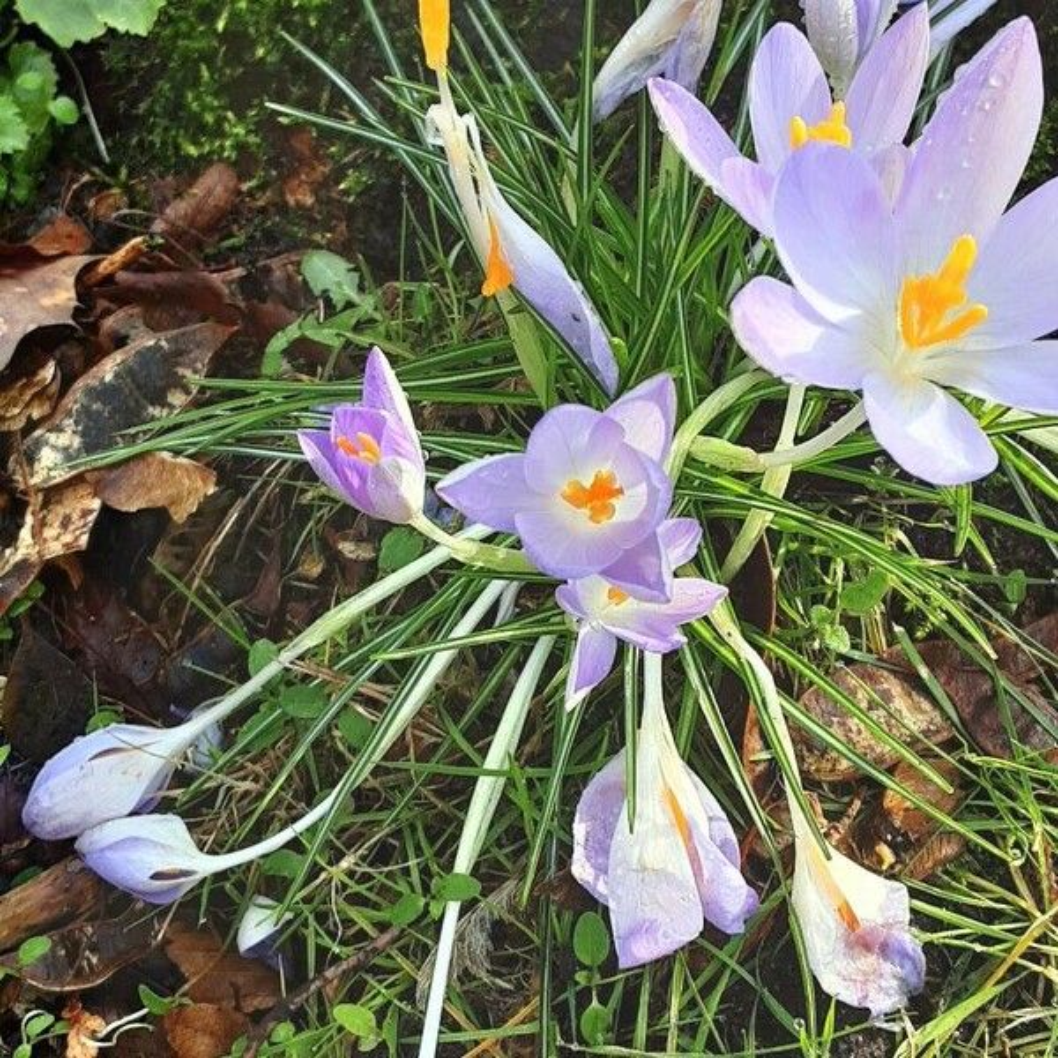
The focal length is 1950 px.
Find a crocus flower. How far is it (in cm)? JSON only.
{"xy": [660, 845], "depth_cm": 39.7}
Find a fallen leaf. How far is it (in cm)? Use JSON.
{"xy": [120, 399], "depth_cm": 51.6}
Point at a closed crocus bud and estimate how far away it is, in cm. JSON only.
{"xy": [104, 778], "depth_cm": 43.9}
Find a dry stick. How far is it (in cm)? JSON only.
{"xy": [318, 986], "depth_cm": 47.3}
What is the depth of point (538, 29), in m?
0.527
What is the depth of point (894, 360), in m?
0.338
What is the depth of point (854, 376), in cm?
33.0
